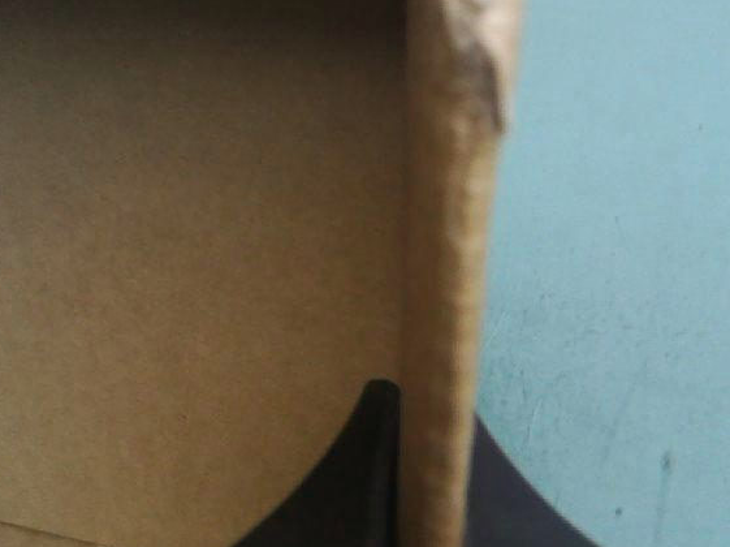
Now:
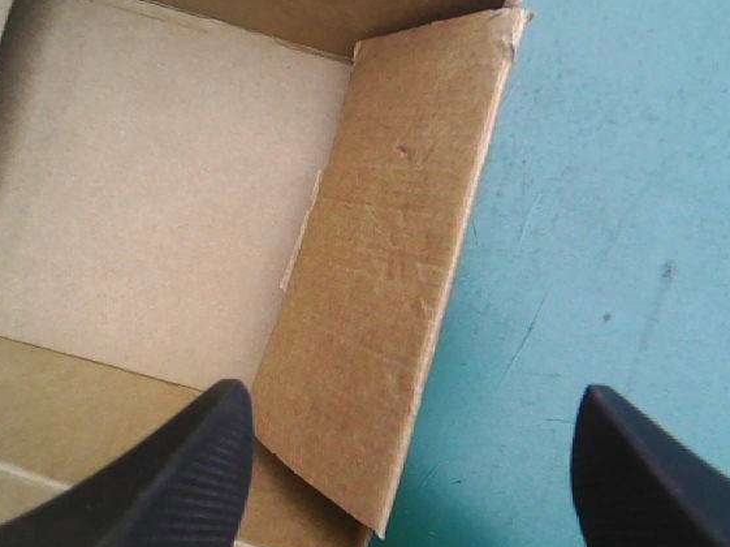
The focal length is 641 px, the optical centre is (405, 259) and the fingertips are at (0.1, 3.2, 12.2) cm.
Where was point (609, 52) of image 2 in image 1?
[580, 275]
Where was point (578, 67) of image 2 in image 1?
[556, 289]
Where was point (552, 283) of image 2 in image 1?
[563, 481]
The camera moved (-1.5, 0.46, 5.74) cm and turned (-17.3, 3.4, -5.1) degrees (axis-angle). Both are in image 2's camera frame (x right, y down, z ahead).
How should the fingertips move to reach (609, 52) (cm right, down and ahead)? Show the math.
Match in image 1: (580, 275)
Lens distortion: small
Corrected for the turn = (580, 275) rotated by (17.3, -3.4, 5.1) degrees = (552, 93)
Parallax in x = 552 − 609 = -57 px
Pixels from centre = 552 − 405 = 147 px
Depth = (focal length × move right − pixels from centre × move ahead) / parallax = (641 × (-1.5) − 147 × 5.74) / (-57) = (-961.5 − 843.78) / (-57) = -1805.28 / (-57) = 31.7 cm
Right of the camera ≈ 10.0 cm
Down from the camera ≈ -10.1 cm
Offset = (right, down, depth) − fingertips = (10.0, -10.1, 31.7) − (0.1, 3.2, 12.2) = (9.9, -13.3, 19.5) cm
Is that point where the fingertips would close? no
